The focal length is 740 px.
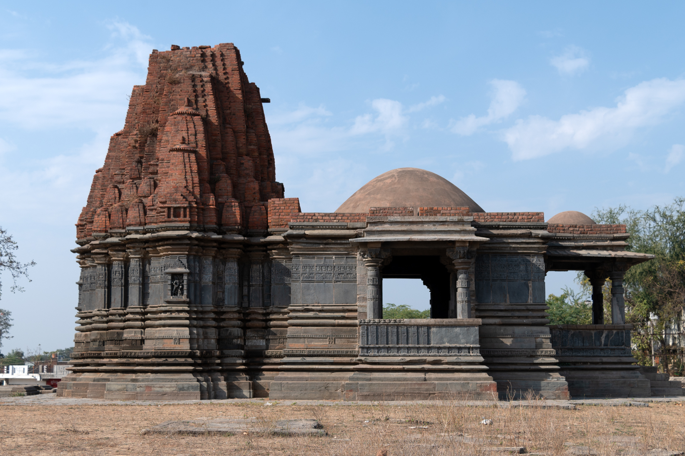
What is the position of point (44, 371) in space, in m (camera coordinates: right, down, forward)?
(-22.90, 11.03, 57.39)

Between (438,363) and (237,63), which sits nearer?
(438,363)

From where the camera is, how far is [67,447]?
9.51 m

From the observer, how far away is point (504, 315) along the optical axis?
18867 mm

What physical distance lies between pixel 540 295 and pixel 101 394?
38.1 ft

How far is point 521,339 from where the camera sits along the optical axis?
61.5ft

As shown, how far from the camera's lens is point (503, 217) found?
63.4 feet

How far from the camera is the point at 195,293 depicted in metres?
19.5

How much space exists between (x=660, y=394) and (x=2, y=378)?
33190mm

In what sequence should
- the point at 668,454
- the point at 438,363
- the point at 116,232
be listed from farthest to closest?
the point at 116,232 → the point at 438,363 → the point at 668,454

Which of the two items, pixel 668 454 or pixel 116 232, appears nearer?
pixel 668 454

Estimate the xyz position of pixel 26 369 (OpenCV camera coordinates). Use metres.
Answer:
(-20.69, 9.27, 48.85)

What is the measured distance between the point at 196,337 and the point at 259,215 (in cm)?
387

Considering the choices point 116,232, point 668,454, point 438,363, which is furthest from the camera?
point 116,232

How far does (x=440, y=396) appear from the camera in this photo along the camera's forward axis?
17103 millimetres

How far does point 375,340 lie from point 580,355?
5.89 metres

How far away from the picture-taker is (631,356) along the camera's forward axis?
19801mm

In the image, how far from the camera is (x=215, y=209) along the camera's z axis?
2004cm

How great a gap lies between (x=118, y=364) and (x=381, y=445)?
12.0 meters

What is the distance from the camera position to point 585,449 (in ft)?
28.7

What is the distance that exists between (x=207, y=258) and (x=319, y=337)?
12.0 feet

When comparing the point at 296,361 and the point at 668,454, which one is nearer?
the point at 668,454

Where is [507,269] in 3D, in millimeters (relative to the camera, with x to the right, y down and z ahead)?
(4253, 1080, 19057)
